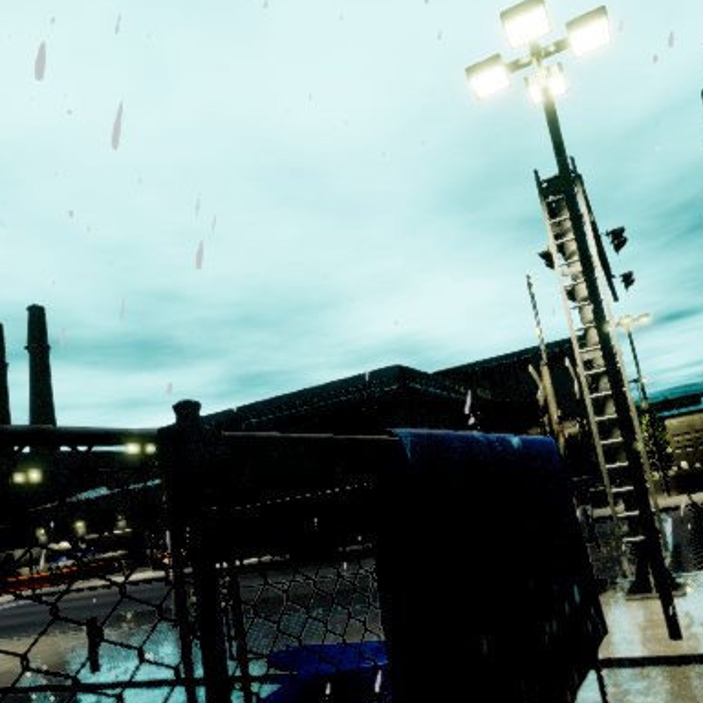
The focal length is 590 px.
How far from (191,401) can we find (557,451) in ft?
16.2

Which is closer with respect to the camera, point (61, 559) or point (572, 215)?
point (572, 215)

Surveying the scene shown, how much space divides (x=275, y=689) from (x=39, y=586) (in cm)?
5160

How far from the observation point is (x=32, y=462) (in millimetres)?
73912

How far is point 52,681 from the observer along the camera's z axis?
13260mm

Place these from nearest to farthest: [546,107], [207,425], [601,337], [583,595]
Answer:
1. [583,595]
2. [601,337]
3. [546,107]
4. [207,425]

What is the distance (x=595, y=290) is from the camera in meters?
9.15

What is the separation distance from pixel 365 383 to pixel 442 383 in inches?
320

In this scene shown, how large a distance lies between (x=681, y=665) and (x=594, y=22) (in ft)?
32.4

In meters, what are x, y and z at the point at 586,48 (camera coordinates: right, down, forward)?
(4.14, -5.23, 10.15)

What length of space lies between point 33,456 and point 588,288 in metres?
78.6

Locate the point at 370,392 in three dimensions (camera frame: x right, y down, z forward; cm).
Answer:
(141, 269, 3691)

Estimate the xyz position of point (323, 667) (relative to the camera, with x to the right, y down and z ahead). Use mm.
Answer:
(-388, 4767, 8615)

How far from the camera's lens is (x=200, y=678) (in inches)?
436

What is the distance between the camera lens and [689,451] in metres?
30.5

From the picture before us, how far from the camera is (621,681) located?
7.13 metres

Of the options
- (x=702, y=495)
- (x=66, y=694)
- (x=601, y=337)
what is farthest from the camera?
(x=702, y=495)

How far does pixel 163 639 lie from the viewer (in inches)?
623

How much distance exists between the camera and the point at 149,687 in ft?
38.2

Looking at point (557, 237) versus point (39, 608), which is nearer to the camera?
point (557, 237)

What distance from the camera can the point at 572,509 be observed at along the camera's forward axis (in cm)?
557

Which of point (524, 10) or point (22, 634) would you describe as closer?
point (524, 10)

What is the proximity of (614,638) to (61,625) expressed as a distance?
2452 centimetres
